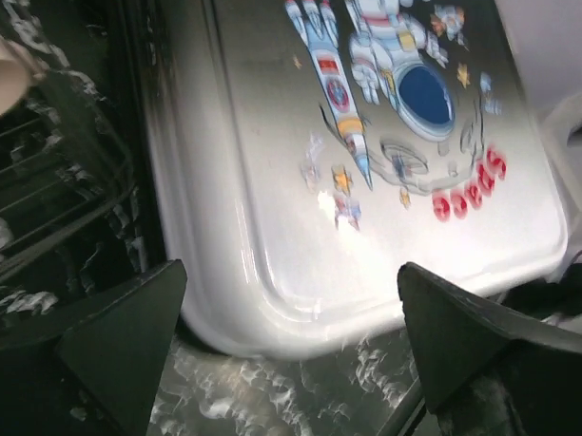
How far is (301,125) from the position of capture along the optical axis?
0.237 meters

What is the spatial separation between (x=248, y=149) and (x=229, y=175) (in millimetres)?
21

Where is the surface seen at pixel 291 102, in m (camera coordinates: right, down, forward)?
(0.000, -0.074, 0.238)

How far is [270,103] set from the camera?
23.0cm

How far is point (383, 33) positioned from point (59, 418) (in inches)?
12.58

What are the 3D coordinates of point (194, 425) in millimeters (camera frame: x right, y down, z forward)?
(-98, 210, 371)

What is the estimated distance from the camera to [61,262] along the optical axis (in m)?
0.352

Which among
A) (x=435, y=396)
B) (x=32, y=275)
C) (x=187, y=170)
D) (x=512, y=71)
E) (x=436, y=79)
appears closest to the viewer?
(x=435, y=396)

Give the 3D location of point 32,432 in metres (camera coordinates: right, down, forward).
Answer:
(-0.048, 0.040, 0.068)

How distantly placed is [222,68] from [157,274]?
14.7 centimetres

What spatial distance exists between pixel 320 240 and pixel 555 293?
623 mm

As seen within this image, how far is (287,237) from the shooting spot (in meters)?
0.211

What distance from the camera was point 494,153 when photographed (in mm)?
331

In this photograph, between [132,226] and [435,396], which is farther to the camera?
[132,226]

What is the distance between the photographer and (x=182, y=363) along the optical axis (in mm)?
380

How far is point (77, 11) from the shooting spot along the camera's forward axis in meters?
0.418

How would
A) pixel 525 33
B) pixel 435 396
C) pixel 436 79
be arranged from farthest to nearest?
pixel 525 33 → pixel 436 79 → pixel 435 396

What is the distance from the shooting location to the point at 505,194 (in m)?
0.323

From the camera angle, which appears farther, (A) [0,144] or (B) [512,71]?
(B) [512,71]

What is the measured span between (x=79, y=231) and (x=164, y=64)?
214 millimetres

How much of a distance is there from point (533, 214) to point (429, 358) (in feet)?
0.949

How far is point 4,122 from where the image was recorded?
1.181ft

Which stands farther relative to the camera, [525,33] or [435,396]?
[525,33]
